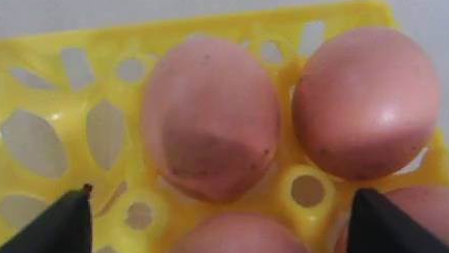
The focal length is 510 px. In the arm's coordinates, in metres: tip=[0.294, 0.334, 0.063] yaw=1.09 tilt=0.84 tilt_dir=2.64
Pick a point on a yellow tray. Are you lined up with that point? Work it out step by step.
Yellow tray: pixel (20, 69)
Going straight down, the gripper lands at: (223, 228)
Offset right in the image: about -0.072 m
Offset up in the image: about 0.064 m
Image right, in the arm's axes = (cos(yaw), sin(yaw)) = (cos(1.09), sin(1.09)) = (0.462, 0.887)
Image up, in the arm's axes = (-sin(yaw), cos(yaw)) = (-0.887, 0.462)
Move = offset right * image right + offset up * image up = -0.072 * (0.462, 0.887) + 0.064 * (-0.887, 0.462) = (-0.090, -0.034) m
Goal = tip + move = (0.294, 0.334) + (-0.090, -0.034) = (0.204, 0.300) m
Distance to move = sqrt((-0.090)^2 + (-0.034)^2) = 0.096 m
Lined up (within 0.02 m)? 0.096 >= 0.02, so no
